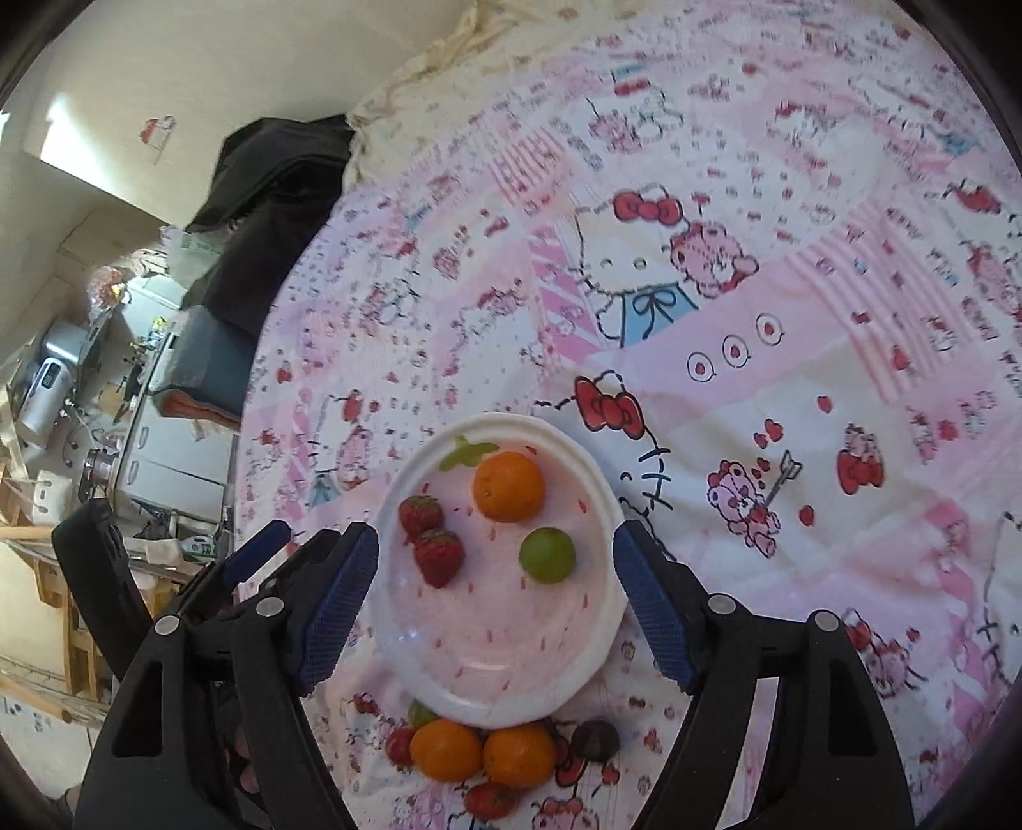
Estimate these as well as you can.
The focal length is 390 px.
Operator: Would sliding the dark fruit at pixel (x=594, y=742) a little leftward in the image bring it nearer to the green fruit at pixel (x=420, y=716)?
(a) yes
(b) no
Robot: a
Operator: If you extend the line from the green fruit at pixel (x=420, y=716) through the dark fruit at pixel (x=594, y=742) beyond the dark fruit at pixel (x=594, y=742), does it keep heading left or right horizontally?
(a) right
(b) left
Robot: a
Operator: Trimming the image from the top edge downward, which of the green lime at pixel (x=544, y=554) or the red tomato at pixel (x=399, y=742) stays visible longer?
(a) the green lime
(b) the red tomato
Robot: b
